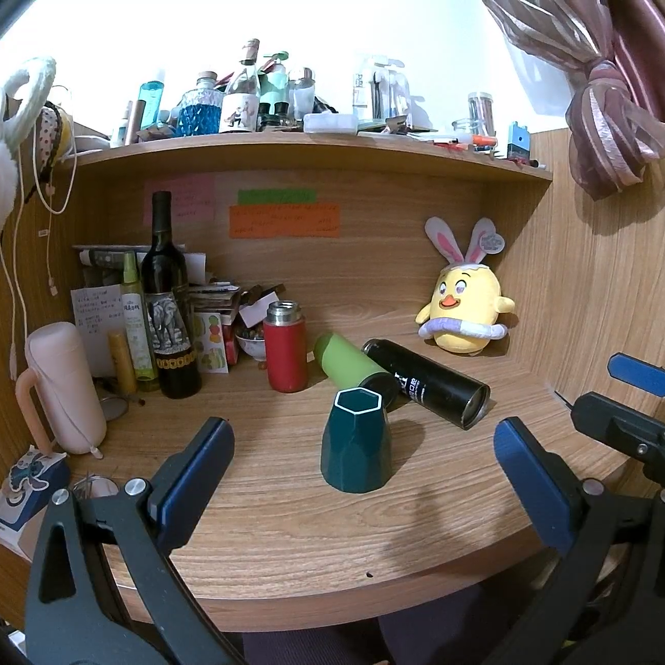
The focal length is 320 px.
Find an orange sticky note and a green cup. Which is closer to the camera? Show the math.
Orange sticky note: pixel (266, 220), depth ≈ 52.8 cm
Green cup: pixel (354, 465), depth ≈ 26.6 cm
Comparison: 26.6 < 52.8
Closer to the camera: green cup
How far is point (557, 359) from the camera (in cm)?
45.9
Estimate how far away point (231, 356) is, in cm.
48.6
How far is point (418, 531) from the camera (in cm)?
23.2
